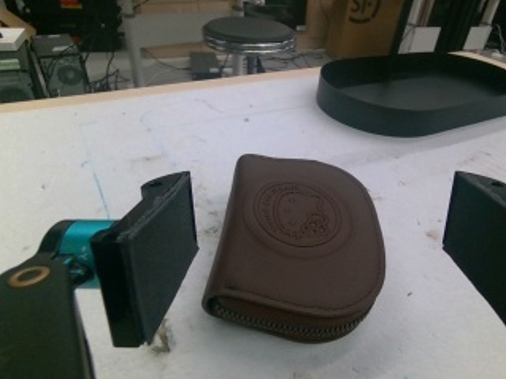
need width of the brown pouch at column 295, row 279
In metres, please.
0.084
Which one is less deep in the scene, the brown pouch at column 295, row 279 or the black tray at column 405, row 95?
brown pouch
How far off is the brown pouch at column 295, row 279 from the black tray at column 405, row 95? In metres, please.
0.359
